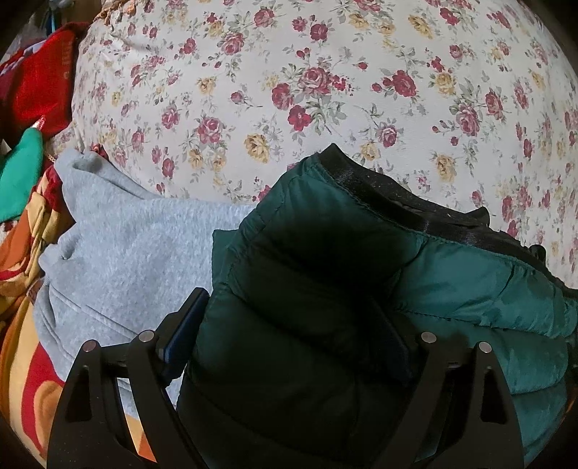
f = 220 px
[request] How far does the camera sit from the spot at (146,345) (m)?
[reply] The distance between the lens and the spot at (146,345) is 0.06 metres.
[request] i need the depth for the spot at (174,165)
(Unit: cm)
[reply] The depth of the spot at (174,165) is 21 centimetres.
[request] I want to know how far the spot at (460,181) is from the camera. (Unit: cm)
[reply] From the lens, the spot at (460,181) is about 15 centimetres away.
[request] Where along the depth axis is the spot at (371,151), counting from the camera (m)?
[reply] Along the camera's viewing axis, the spot at (371,151) is 0.17 metres out.
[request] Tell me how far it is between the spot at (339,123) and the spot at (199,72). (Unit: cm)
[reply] The estimated distance from the spot at (199,72) to the spot at (339,123) is 17 centimetres.
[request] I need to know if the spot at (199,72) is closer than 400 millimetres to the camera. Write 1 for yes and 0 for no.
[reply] 1
